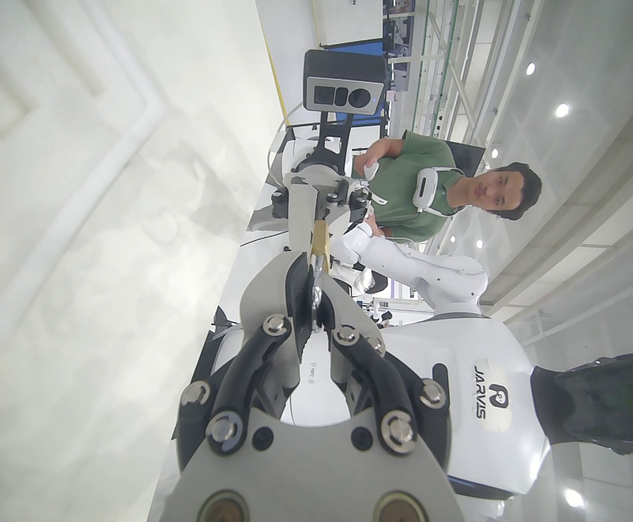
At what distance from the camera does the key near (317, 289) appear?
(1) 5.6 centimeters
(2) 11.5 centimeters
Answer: (2)
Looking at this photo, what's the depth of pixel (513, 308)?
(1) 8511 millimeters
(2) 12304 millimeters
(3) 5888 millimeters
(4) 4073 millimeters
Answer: (4)
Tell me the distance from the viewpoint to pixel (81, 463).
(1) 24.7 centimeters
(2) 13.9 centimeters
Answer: (1)
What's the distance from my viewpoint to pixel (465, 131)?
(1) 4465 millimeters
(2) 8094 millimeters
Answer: (1)
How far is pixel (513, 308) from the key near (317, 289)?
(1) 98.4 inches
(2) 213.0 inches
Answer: (2)
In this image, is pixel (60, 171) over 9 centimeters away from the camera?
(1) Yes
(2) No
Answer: (1)
